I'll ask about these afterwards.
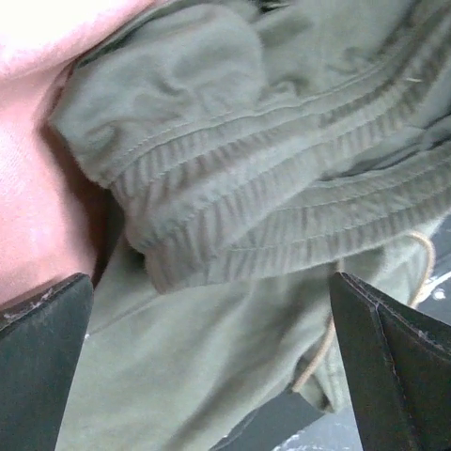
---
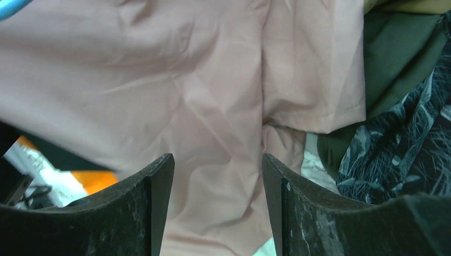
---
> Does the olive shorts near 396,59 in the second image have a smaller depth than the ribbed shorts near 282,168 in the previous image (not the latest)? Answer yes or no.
No.
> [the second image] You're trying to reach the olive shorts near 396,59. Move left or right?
Right.
